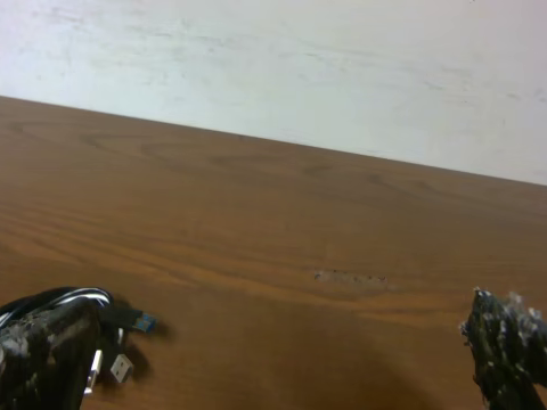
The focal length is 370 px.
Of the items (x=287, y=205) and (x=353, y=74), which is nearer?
(x=287, y=205)

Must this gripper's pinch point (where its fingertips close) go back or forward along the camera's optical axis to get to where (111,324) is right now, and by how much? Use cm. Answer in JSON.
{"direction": "forward", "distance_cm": 15.4}

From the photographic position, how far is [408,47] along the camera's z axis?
509 millimetres

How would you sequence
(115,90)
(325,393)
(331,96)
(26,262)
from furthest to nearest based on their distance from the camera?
(115,90)
(331,96)
(26,262)
(325,393)

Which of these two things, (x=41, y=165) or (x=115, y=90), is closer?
(x=41, y=165)

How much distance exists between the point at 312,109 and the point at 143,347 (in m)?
0.424

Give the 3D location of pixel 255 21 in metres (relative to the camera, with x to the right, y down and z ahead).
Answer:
(-0.025, -0.258, 0.514)

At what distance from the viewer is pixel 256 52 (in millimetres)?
537

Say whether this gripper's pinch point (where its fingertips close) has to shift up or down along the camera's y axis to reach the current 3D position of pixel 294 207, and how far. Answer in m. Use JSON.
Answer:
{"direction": "up", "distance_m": 0.031}

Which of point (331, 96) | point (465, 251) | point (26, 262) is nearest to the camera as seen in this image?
point (26, 262)

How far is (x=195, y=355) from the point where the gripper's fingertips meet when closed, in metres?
0.194

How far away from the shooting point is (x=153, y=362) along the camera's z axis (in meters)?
0.256

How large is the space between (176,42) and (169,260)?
35.6cm

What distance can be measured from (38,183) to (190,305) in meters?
0.257

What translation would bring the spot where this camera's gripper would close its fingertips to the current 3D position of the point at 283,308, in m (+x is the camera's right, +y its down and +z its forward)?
(0.008, 0.052, 0.216)

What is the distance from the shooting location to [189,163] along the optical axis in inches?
19.87

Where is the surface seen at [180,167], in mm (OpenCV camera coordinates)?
(-123, -49, 490)

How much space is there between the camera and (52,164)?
46.0 cm

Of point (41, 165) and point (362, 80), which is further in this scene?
point (362, 80)

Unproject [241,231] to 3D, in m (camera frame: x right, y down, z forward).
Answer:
(-0.034, 0.028, 0.392)

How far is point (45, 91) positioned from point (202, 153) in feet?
1.014

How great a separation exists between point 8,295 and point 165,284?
0.119 m

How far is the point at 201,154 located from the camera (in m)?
0.532

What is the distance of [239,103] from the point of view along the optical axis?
58.0 centimetres

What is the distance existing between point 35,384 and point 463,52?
586 millimetres

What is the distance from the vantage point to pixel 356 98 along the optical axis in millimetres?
554

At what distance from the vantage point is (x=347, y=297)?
33.0cm
